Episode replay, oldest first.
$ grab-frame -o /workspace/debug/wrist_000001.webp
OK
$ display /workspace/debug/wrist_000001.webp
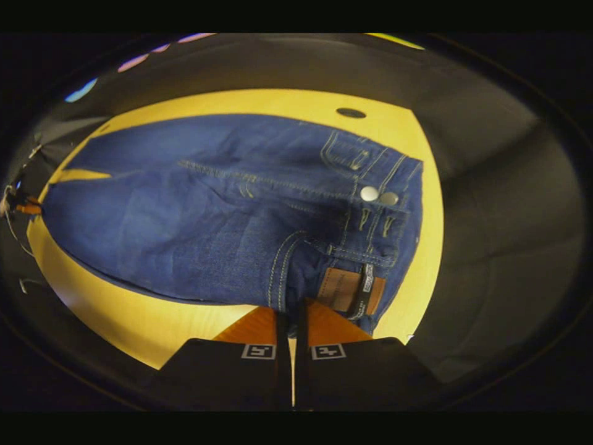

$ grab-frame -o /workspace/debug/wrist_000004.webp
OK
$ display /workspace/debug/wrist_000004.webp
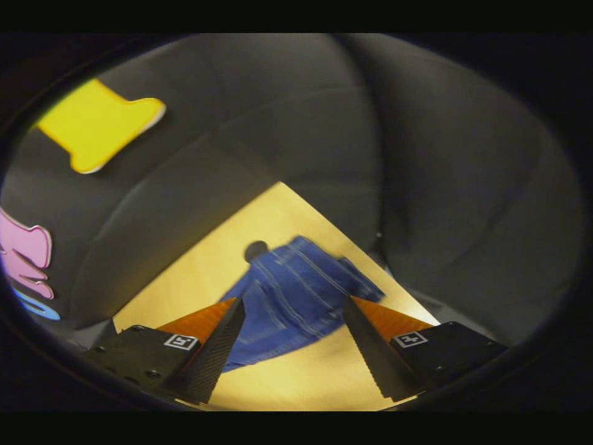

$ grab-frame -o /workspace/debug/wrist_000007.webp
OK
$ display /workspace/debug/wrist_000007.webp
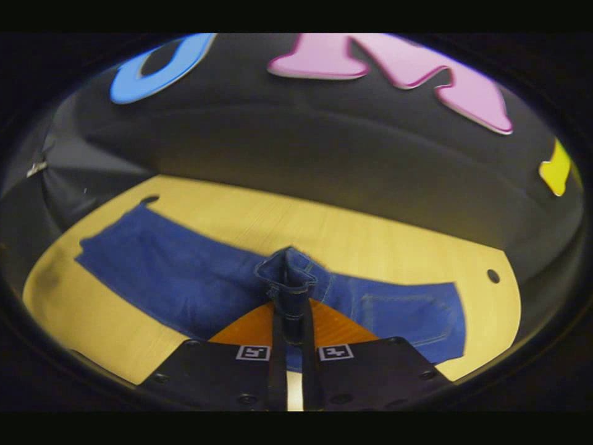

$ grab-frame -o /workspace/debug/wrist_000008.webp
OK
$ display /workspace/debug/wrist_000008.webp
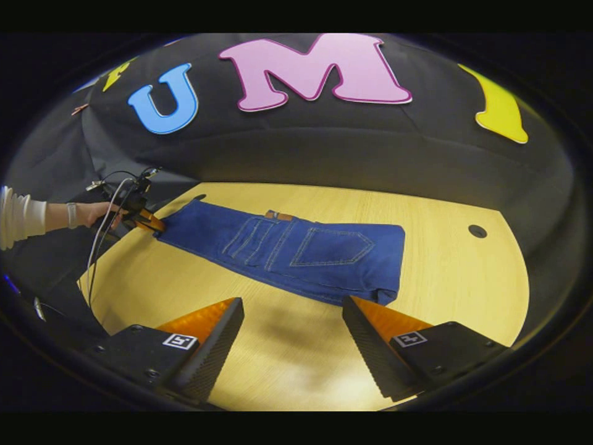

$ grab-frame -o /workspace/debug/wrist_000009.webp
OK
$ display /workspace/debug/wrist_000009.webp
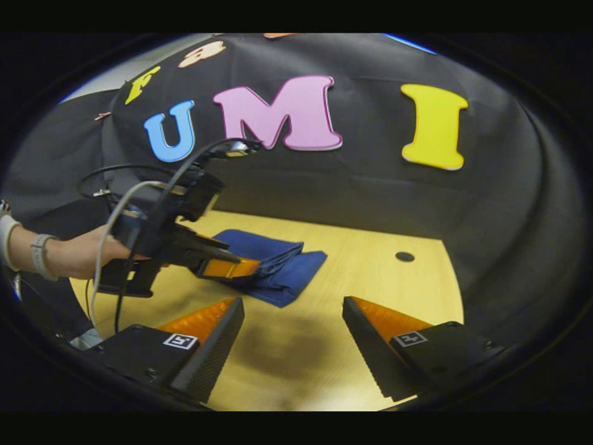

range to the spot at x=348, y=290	34.5 cm
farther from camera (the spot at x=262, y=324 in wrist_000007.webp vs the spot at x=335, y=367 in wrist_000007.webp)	the spot at x=262, y=324 in wrist_000007.webp
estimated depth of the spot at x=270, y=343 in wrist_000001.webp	7.4 cm
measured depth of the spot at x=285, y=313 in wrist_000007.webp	11.5 cm
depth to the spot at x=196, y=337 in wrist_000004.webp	7.0 cm
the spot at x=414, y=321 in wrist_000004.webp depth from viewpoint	8.2 cm
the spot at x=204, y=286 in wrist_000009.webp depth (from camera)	35.5 cm
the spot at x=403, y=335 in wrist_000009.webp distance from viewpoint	6.5 cm
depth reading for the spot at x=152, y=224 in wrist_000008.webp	39.1 cm
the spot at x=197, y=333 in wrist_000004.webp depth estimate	7.5 cm
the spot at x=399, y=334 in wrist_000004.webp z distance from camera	7.2 cm
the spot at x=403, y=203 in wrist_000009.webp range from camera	45.9 cm
